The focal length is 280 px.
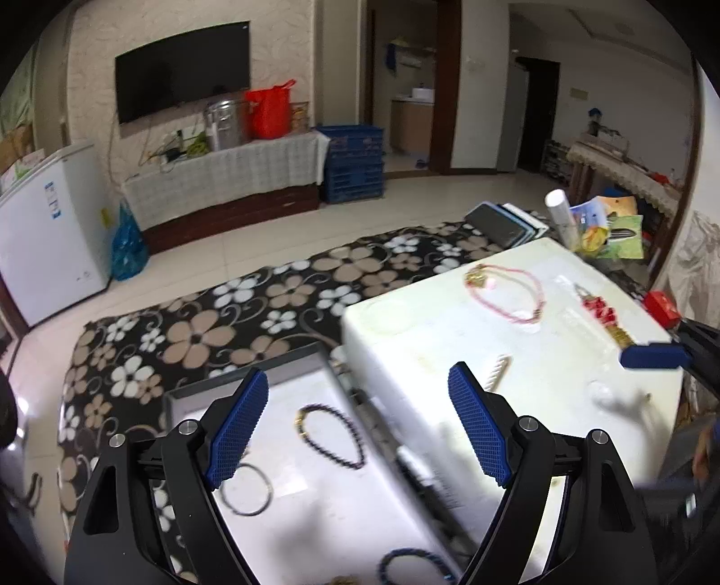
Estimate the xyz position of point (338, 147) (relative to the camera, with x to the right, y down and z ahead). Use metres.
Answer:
(-0.135, -0.914, 1.512)

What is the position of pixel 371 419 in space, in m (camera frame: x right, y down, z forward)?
(0.010, 0.112, 0.239)

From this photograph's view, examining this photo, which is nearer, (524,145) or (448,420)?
(448,420)

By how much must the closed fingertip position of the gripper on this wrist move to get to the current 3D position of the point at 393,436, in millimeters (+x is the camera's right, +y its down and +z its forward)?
(27, 75, 69)

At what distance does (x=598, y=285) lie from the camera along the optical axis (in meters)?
0.254

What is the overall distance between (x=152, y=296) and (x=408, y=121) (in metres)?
3.017

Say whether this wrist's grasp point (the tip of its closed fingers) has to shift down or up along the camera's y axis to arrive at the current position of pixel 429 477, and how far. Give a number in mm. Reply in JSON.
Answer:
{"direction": "down", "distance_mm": 87}

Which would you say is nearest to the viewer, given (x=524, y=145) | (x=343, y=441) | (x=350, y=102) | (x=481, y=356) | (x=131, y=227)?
(x=481, y=356)

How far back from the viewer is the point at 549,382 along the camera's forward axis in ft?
0.525

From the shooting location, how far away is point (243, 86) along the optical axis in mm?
1244

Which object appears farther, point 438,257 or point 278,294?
point 438,257

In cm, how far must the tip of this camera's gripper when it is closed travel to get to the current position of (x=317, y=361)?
15.2

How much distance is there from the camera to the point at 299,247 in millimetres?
1321

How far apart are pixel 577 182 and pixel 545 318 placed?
2.864 metres

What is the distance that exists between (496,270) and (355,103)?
1955 millimetres

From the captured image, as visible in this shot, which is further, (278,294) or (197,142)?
(197,142)

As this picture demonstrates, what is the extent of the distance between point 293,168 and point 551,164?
12.414 ft

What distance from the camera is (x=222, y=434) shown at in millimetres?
68

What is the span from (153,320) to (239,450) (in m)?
0.370

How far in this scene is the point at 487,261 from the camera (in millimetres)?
280

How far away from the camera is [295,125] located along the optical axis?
1369 millimetres

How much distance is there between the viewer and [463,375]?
0.098 metres

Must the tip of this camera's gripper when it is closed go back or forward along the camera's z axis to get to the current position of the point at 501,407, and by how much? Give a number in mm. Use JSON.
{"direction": "back", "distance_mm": 51}

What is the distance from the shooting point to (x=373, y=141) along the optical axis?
1600 mm

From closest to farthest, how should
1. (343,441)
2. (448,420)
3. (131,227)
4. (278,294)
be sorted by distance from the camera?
(448,420) → (343,441) → (278,294) → (131,227)

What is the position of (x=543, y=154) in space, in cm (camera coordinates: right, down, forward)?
(276.5, -217.1, 309.4)

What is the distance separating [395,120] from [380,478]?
11.634ft
